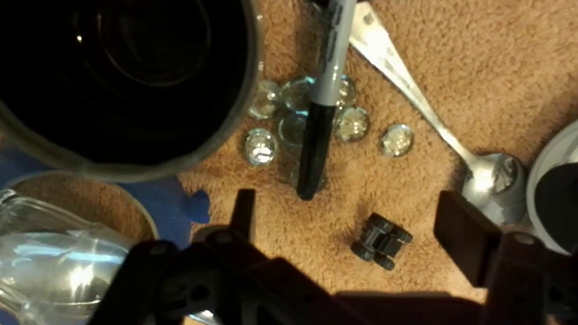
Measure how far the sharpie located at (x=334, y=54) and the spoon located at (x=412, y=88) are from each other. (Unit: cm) roughly 5 cm
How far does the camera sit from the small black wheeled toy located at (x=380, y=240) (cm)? roughly 22 cm
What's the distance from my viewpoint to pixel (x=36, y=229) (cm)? roughly 15 cm
